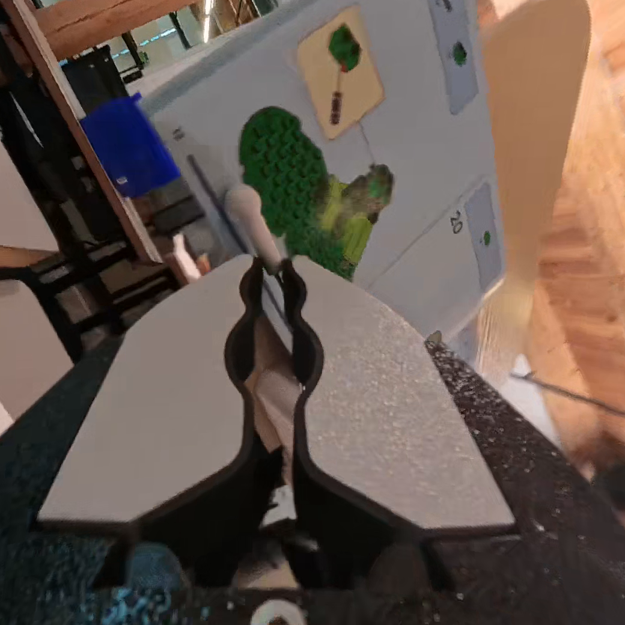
Estimate how far from the lens the spot at pixel <553, 585> is. I need it in metres. Round it.
0.06 m
Which is farther away in this picture, the spot at pixel <216, 194> or the spot at pixel <617, 383>?
the spot at pixel <617, 383>
How much further from the lens than the spot at pixel <572, 501> is the spot at pixel <92, 6>? I need it in metres. Round it.
2.07 m
Let me know the depth of the spot at pixel <170, 425>. I need it in metres. Round it.
0.08 m
Range to the spot at pixel <67, 435>? I need it in metres. Round it.
0.07 m
What is the true 3D distance from the spot at pixel <216, 194> to the spot at pixel <572, 501>? I need it in metres. Round it.
0.10 m
What is the distance between the spot at pixel <92, 6> and the spot at pixel <170, 425>, measured point to point? I need it in metres. Round it.
2.73 m
